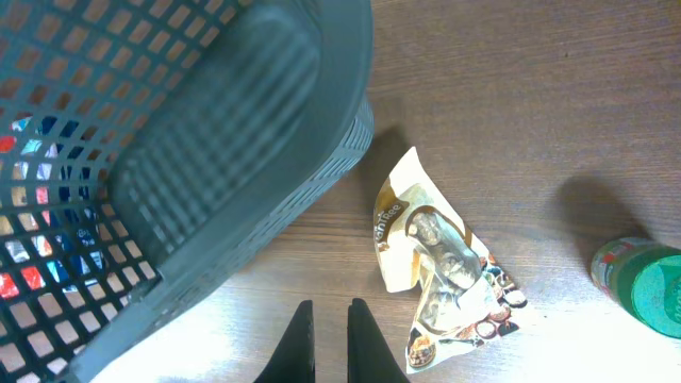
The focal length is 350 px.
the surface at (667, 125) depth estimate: 12.7 inches.
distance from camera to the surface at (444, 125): 15.1 inches.
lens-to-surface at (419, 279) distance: 14.0 inches.
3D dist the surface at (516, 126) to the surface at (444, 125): 2.9 inches.
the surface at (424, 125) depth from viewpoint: 15.4 inches.
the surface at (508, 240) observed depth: 14.5 inches.
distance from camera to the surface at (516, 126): 14.3 inches.
